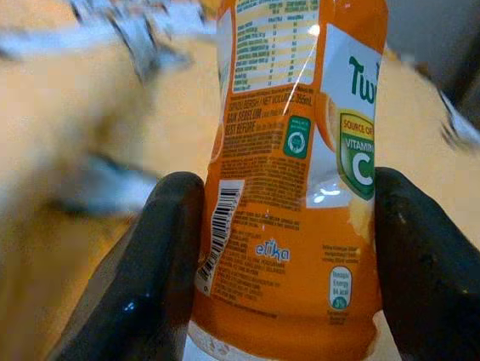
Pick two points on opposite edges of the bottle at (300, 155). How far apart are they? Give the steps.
Physical size ≈ 4.0 cm
Edges: (212, 153), (373, 158)
Apparent size = √((373 - 212)² + (158 - 153)²) = 161 px
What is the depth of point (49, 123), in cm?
19.5
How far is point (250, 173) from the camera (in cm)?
7.9
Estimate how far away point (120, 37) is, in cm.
33.4
